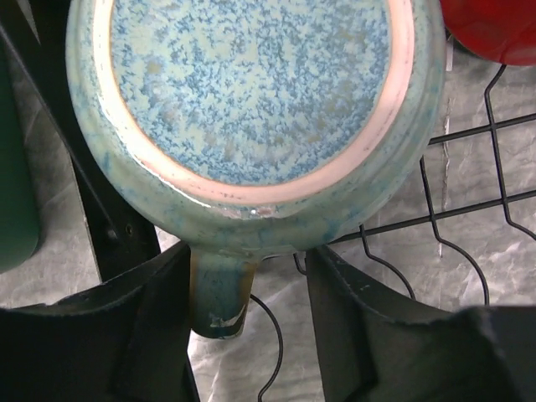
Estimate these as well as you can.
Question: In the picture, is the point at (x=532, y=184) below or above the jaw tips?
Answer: The point at (x=532, y=184) appears above the jaw tips in the picture.

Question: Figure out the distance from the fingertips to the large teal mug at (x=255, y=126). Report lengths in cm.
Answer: The fingertips are 8.3 centimeters from the large teal mug at (x=255, y=126).

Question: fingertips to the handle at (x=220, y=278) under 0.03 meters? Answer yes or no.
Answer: no

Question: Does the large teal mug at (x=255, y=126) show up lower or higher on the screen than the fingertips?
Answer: In the image, the large teal mug at (x=255, y=126) appears higher than the fingertips.

